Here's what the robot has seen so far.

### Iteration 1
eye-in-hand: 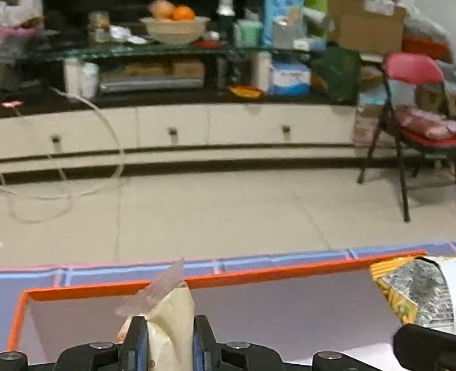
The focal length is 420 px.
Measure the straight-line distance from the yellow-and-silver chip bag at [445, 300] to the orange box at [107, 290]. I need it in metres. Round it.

0.2


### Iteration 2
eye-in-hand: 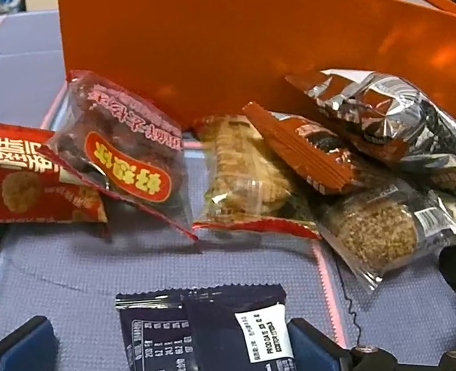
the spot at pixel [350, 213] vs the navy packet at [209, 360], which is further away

spot at pixel [350, 213]

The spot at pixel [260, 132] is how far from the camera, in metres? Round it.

0.2


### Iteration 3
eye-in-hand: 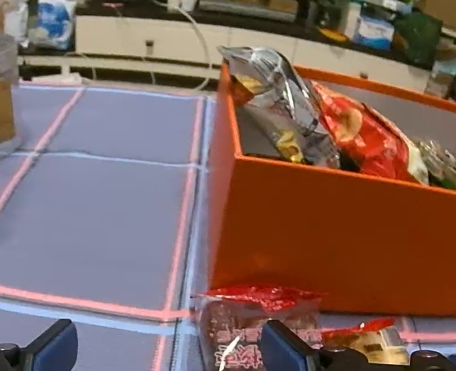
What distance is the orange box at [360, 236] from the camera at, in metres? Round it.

0.2

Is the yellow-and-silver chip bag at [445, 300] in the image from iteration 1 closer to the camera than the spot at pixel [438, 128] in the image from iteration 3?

yes

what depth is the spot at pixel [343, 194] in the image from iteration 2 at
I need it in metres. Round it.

0.2

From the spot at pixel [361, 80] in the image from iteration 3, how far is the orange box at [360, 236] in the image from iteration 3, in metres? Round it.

0.2

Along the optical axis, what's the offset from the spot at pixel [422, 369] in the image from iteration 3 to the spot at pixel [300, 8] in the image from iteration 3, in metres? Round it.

1.5

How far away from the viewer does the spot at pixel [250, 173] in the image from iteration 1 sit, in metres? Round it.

1.5

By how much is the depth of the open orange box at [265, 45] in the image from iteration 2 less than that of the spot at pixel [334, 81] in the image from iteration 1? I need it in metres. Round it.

1.2

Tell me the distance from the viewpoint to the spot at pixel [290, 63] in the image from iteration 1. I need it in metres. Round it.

1.5

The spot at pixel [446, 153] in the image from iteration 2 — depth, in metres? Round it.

0.2

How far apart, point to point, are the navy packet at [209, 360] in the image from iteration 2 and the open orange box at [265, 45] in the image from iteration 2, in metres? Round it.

0.2

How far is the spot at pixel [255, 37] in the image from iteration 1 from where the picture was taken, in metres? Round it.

1.5

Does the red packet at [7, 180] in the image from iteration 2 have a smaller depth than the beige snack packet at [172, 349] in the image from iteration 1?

no

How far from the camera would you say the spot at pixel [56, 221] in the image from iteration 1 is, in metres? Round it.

1.2

